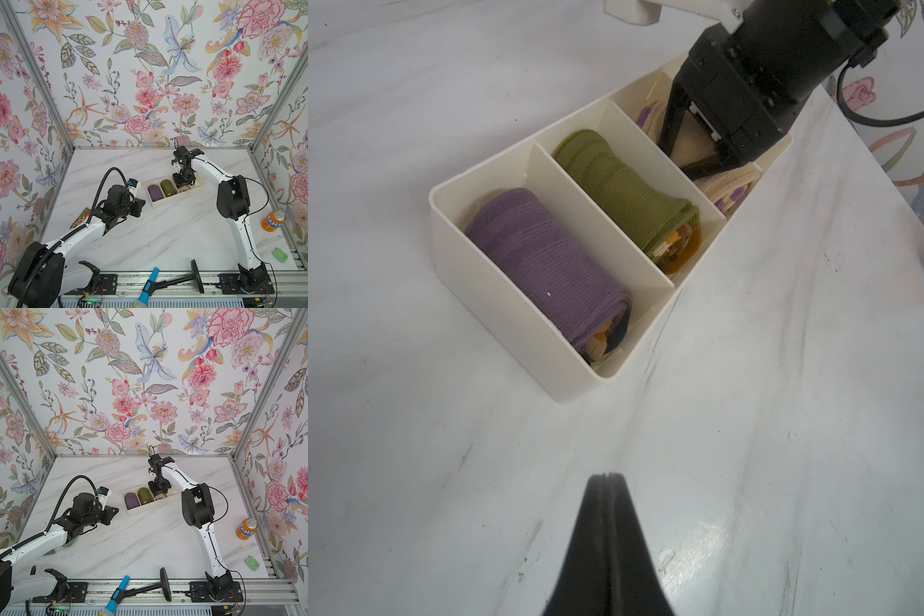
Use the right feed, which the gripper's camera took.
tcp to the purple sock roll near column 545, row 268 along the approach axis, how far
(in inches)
4.3in
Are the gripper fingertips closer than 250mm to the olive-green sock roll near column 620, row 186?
yes
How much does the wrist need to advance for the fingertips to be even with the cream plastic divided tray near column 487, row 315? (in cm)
11.5cm
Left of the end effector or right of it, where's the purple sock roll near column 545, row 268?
left
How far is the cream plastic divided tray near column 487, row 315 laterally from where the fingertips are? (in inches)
2.7in to the left
